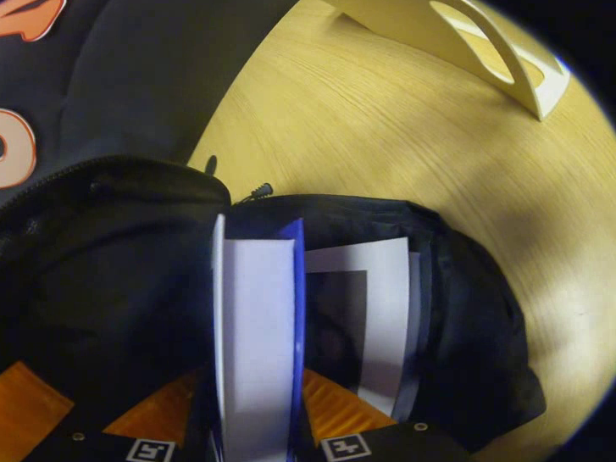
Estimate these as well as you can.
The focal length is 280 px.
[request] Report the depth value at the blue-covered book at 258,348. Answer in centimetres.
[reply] 9.4cm
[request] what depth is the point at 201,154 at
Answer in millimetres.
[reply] 558mm
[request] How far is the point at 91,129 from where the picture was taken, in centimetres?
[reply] 38.8cm
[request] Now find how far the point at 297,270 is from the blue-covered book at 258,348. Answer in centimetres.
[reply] 3.8cm
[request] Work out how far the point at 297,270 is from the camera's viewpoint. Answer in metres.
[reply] 0.105m
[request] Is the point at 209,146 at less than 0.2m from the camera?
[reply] no
